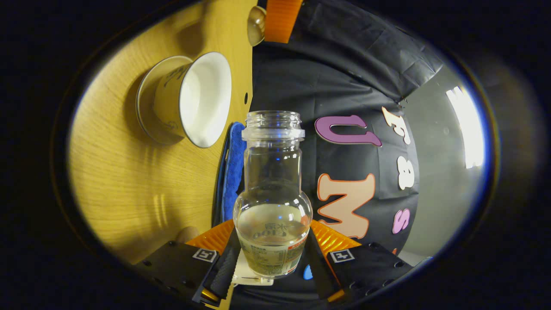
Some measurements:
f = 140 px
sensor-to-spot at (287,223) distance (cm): 9
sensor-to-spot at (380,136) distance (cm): 70
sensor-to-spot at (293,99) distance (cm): 74
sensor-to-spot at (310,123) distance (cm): 69
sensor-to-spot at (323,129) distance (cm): 67
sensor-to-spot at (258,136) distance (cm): 8
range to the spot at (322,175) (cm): 58
